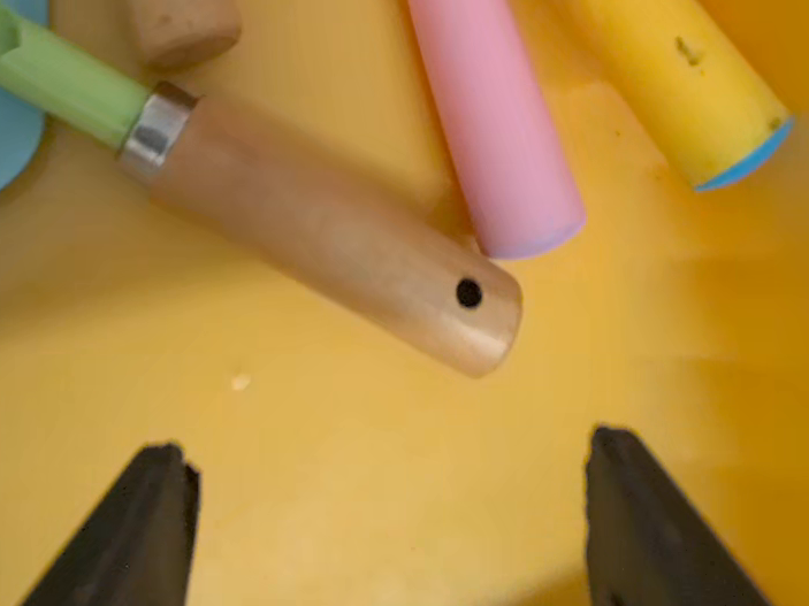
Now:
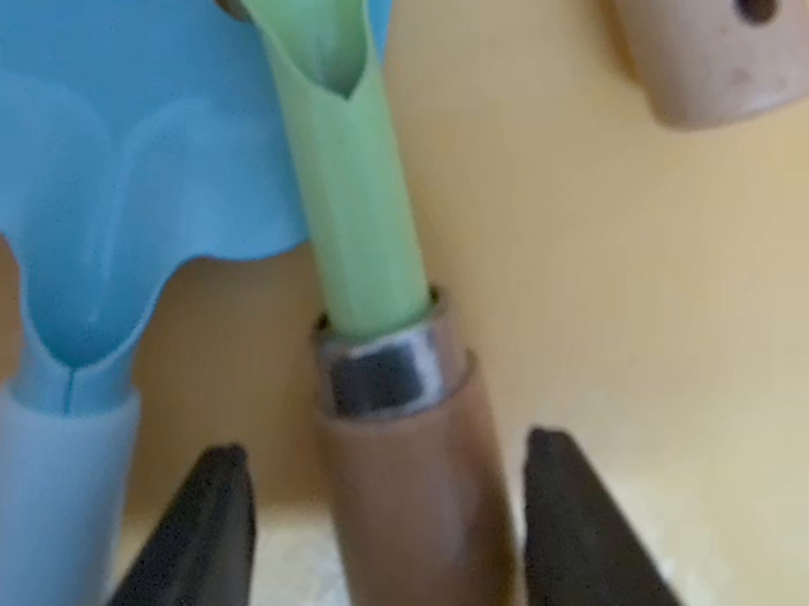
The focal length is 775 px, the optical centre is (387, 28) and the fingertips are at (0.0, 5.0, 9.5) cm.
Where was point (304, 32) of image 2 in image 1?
out of view
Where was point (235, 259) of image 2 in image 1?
out of view
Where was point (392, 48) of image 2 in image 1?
[51, 7]
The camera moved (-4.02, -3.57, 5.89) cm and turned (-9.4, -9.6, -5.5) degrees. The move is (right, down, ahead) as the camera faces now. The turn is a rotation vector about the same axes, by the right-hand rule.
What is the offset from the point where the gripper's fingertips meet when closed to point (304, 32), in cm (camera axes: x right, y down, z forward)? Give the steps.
Match in image 1: out of view, so can't triangulate
Depth ≈ 8.7 cm
Right of the camera = (x - centre x) × depth / focal length = (304 - 387) × 8.7 / 775 = -0.9 cm
Down from the camera = (y - centre y) × depth / focal length = (32 - 28) × 8.7 / 775 = 0.0 cm
Offset = (right, down, depth) - fingertips = (-0.9, 0.0, 8.7) - (0.0, 5.0, 9.5) = (-0.9, -5.0, -0.8) cm
Between the fingers? no
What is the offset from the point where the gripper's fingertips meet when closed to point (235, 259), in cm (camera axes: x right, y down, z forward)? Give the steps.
Match in image 1: out of view, so can't triangulate
Depth ≈ 9.8 cm
Right of the camera ≈ -1.9 cm
Down from the camera ≈ 2.7 cm
Offset = (right, down, depth) - fingertips = (-1.9, 2.7, 9.8) - (0.0, 5.0, 9.5) = (-1.9, -2.3, 0.3) cm
Between the fingers? no
